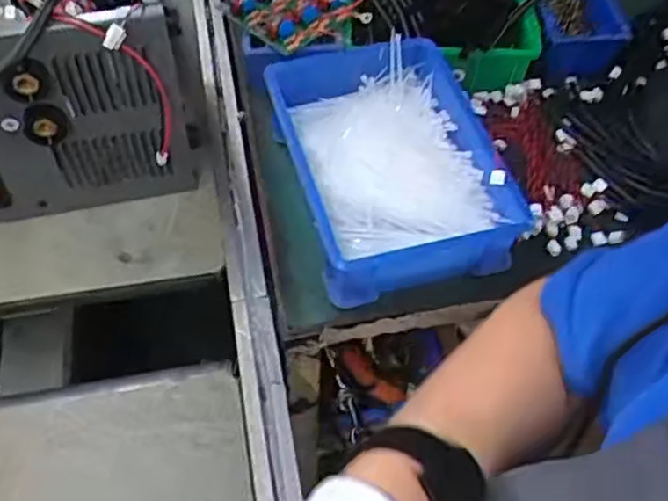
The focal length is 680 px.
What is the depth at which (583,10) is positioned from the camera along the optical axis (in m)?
0.909

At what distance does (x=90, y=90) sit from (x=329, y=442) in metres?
0.625

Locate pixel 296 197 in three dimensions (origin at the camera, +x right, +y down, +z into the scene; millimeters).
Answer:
(-42, -59, 765)

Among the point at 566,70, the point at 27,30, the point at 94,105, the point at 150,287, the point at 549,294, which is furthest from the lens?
the point at 566,70

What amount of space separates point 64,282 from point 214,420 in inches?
8.93

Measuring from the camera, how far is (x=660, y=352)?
0.300 m

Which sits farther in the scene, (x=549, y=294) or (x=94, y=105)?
(x=94, y=105)

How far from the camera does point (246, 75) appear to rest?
834 mm

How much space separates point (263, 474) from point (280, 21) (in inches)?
19.76

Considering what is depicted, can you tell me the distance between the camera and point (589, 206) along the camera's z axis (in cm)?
76.1

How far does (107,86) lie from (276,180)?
218 mm

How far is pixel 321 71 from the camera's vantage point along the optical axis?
793 millimetres

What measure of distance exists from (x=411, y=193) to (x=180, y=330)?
39.0cm

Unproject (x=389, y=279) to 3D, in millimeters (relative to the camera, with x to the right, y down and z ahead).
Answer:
(55, 29, 676)

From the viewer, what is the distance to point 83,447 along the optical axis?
631 millimetres

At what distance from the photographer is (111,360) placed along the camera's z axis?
3.064 feet

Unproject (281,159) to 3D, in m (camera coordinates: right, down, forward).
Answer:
(-0.061, -0.106, 0.798)

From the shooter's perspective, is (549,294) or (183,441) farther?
(183,441)

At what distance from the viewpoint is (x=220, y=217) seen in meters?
0.808

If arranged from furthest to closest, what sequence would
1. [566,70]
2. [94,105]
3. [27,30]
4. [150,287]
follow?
[566,70] → [150,287] → [94,105] → [27,30]

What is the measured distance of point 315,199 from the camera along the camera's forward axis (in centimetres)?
72.8

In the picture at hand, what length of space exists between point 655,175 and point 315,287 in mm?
402

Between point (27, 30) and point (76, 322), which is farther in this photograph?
point (76, 322)
